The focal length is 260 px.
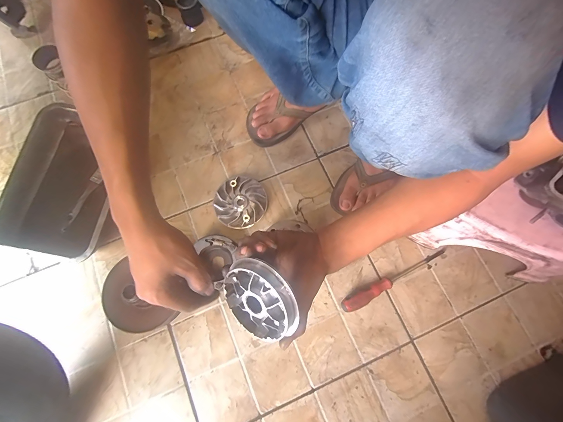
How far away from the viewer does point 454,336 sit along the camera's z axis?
0.48m

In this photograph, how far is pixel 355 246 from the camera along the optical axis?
352 mm

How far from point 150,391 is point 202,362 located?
0.10 m

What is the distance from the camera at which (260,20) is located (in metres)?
0.27

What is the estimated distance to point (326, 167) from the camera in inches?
22.36

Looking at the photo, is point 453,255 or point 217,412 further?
point 453,255

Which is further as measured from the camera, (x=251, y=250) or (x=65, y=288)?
(x=65, y=288)

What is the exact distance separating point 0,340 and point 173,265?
0.904 ft

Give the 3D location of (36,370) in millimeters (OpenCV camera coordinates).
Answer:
(-333, 217, 353)

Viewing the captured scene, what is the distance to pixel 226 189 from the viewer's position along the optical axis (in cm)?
53.8

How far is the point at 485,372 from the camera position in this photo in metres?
0.47

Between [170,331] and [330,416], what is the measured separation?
0.32 m

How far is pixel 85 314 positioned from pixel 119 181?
1.274 feet

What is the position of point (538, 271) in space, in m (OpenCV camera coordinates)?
(0.446, 0.104, 0.450)

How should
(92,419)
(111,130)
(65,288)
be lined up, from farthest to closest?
1. (65,288)
2. (92,419)
3. (111,130)

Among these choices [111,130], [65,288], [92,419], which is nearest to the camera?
[111,130]

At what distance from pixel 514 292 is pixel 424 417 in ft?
0.95

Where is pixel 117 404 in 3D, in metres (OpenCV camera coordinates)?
(-0.286, 0.337, 0.453)

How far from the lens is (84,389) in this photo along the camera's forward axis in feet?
1.50

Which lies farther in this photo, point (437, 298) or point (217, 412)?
point (437, 298)

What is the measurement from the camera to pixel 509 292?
50.4 centimetres

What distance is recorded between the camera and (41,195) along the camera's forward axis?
0.54m

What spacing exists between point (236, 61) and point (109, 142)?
1.592ft
